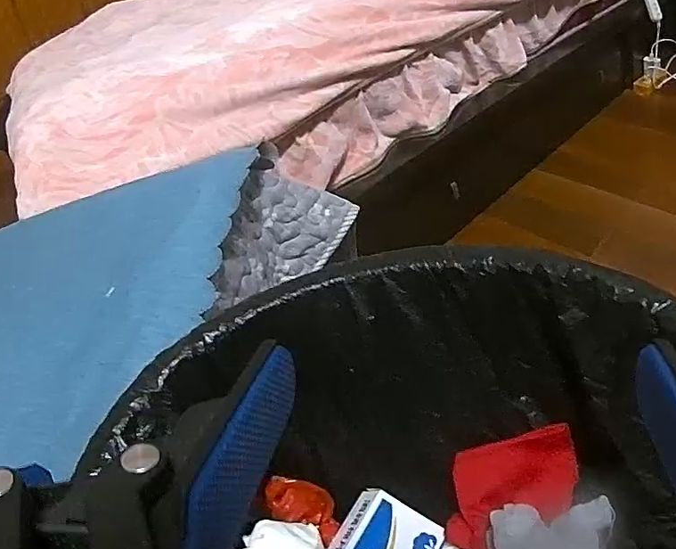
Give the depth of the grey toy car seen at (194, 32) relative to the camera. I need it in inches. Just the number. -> Not visible.
Point to the black bag. -> (466, 268)
Is a grey wad in the frame? -> Yes.
is there a blue mat here -> Yes.
Where in the image do you see a pink cover, and how far from the camera (in inches)? -> (305, 28), 33.2 in
